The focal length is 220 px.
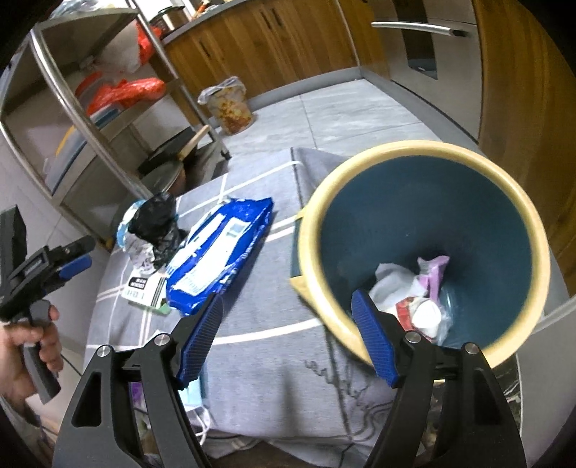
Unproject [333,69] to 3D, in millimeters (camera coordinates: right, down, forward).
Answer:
(282, -1058, 1073)

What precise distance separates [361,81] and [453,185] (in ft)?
4.20

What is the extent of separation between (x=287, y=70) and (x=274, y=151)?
71.0 centimetres

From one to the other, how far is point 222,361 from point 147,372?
0.16 metres

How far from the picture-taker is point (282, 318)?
0.649 ft

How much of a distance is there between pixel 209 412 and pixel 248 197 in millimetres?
289

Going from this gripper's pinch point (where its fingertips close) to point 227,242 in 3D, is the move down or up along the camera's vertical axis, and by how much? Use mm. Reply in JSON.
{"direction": "up", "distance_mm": 31}

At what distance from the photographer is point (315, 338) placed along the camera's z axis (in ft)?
0.57

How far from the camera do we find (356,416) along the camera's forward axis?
133 mm

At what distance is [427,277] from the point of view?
0.32 m

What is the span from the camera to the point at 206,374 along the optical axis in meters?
0.19

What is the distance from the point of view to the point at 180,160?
2.217 ft

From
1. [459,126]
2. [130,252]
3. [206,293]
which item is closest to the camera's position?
[206,293]

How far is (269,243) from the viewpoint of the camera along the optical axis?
0.845 feet

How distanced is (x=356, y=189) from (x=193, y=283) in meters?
0.22

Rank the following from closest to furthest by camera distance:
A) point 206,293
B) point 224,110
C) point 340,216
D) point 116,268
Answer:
point 206,293
point 340,216
point 116,268
point 224,110

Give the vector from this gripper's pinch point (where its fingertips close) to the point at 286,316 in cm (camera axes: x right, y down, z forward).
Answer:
(-0.3, 3.7, 6.8)

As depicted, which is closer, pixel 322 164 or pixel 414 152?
pixel 414 152

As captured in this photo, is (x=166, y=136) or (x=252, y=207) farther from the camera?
(x=166, y=136)

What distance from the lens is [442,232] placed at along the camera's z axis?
0.29 meters

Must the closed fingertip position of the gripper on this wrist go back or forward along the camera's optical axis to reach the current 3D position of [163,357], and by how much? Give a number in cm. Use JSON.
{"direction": "back", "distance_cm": 6.8}

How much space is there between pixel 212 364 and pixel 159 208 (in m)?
0.21

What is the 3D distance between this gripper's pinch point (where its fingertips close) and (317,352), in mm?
74

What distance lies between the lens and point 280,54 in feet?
3.25

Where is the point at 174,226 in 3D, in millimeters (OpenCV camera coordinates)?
(-166, -16, 294)

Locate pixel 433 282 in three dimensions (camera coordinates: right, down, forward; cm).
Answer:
(24.1, 7.4, 30.7)

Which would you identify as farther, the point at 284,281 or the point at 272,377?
the point at 284,281
